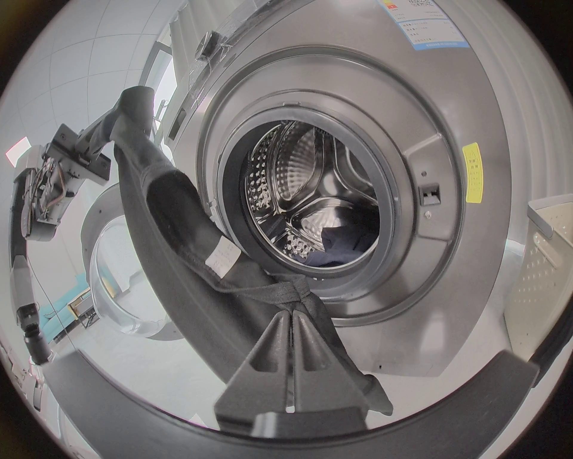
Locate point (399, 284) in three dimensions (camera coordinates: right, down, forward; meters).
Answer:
(0.151, 0.074, 0.173)

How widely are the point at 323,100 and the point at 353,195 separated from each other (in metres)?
0.34

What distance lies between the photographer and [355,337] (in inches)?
10.14

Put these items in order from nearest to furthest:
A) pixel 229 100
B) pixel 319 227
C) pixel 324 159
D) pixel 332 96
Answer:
1. pixel 332 96
2. pixel 229 100
3. pixel 324 159
4. pixel 319 227

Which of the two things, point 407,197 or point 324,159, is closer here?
point 407,197

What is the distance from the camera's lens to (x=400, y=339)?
0.20 m

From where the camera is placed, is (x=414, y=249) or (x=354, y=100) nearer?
(x=354, y=100)

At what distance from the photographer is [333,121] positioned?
139 millimetres

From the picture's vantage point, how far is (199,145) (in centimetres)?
26.7

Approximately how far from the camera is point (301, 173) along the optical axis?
493 millimetres

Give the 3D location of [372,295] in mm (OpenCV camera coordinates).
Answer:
(129, 102, 205)

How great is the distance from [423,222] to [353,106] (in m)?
0.14

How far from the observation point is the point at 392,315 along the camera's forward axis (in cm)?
19.0

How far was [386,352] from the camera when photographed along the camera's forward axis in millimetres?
230

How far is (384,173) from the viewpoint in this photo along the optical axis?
5.32 inches

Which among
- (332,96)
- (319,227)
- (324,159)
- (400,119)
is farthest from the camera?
(319,227)

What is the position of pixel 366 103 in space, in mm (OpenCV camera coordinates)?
(78, -123, 116)

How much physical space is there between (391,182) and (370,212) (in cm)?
32.8

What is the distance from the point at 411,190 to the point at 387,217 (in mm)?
39

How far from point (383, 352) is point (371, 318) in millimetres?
121

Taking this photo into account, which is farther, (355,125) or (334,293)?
(334,293)

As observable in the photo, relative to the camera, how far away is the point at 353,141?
0.450ft

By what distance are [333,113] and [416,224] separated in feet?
0.48
